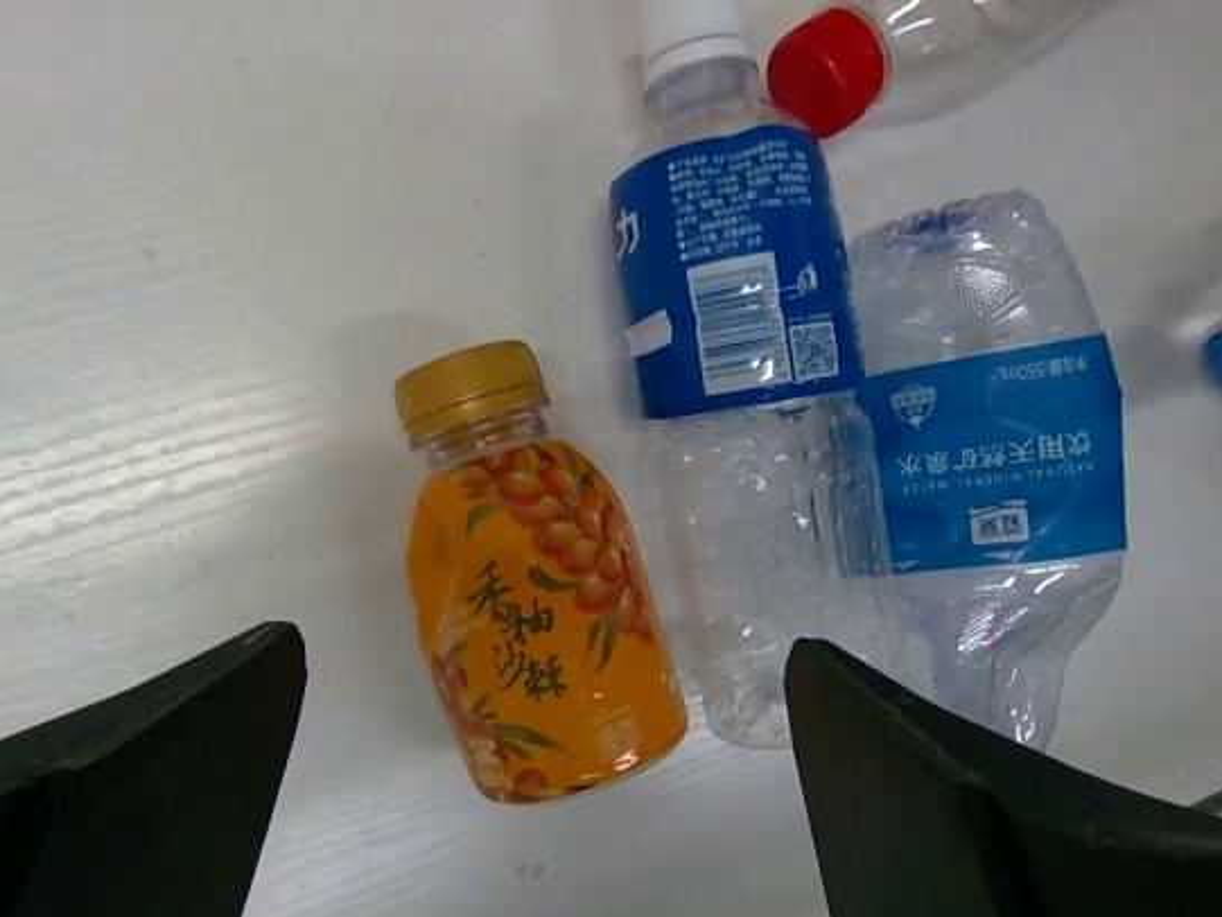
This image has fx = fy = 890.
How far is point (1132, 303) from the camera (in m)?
0.34
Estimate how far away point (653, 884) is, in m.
0.29
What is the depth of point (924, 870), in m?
0.09
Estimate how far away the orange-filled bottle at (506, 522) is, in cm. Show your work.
Real size ≈ 11.5 cm
Edge pixels: (456, 353), (587, 790)
Size in pixels = sqrt((587 - 456)^2 + (790 - 353)^2) = 456 px
Depth = focal length * real size / size in pixels = 890 * 11.5 / 456 = 22.4 cm
